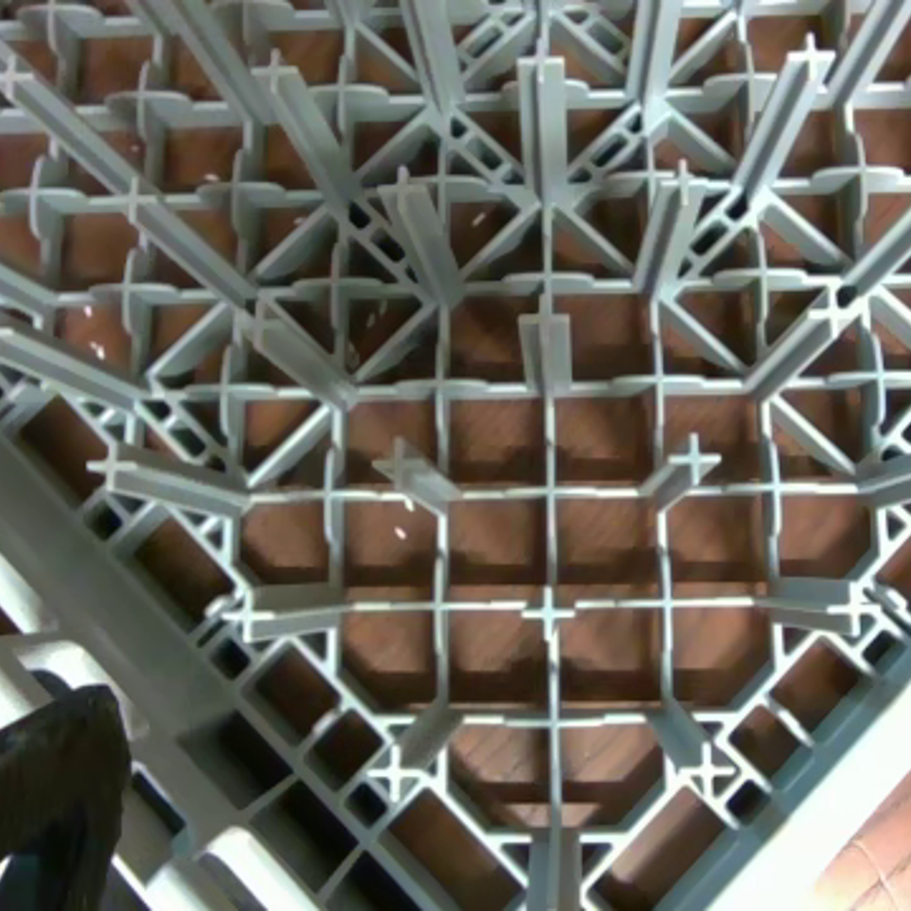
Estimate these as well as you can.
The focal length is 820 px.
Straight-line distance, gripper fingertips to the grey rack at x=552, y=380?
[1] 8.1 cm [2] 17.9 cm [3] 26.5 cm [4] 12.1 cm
2
